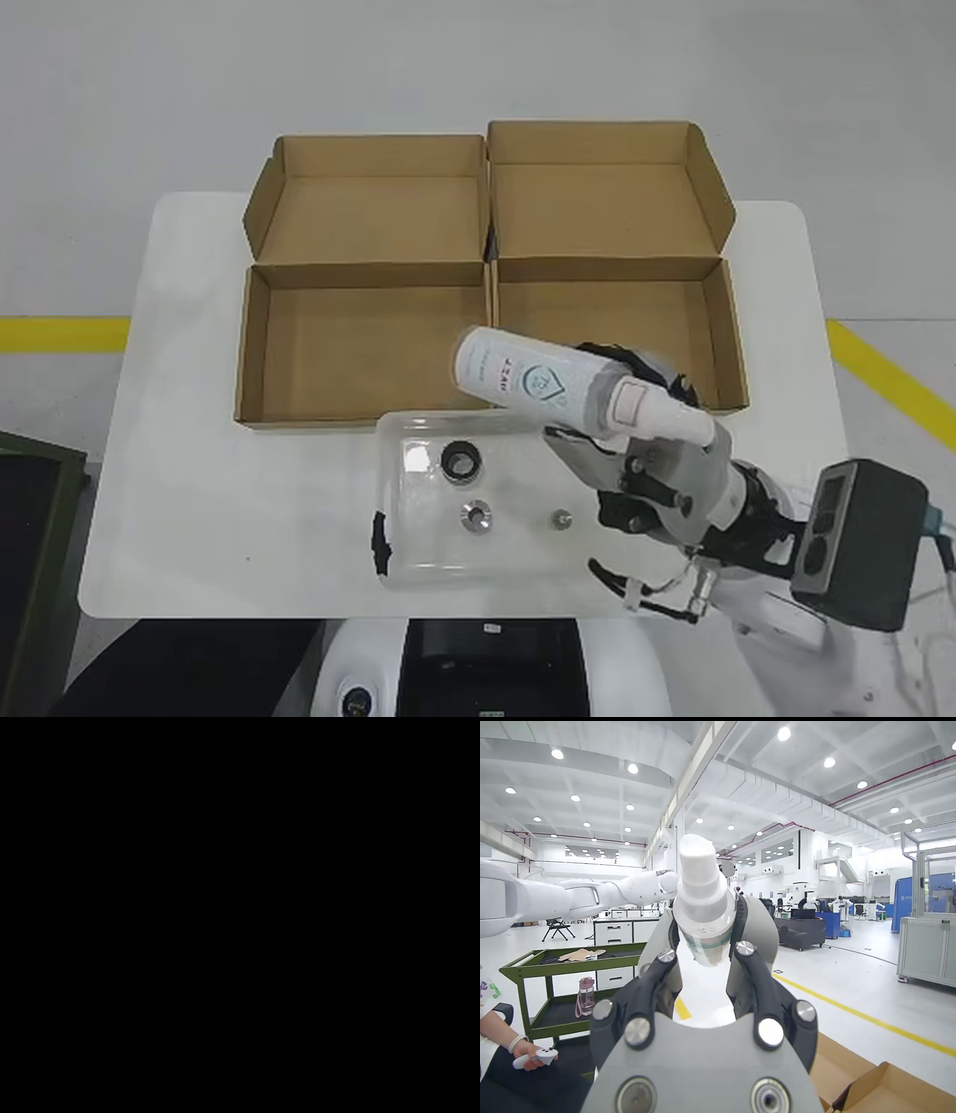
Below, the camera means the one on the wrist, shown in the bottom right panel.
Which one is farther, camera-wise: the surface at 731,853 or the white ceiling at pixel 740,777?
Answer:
surface at 731,853
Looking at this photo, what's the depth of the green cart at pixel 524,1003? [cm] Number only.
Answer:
73.7
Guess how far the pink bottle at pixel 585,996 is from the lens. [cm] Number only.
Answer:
101.1
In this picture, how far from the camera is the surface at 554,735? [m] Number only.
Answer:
2.495
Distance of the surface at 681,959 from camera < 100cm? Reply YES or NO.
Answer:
NO
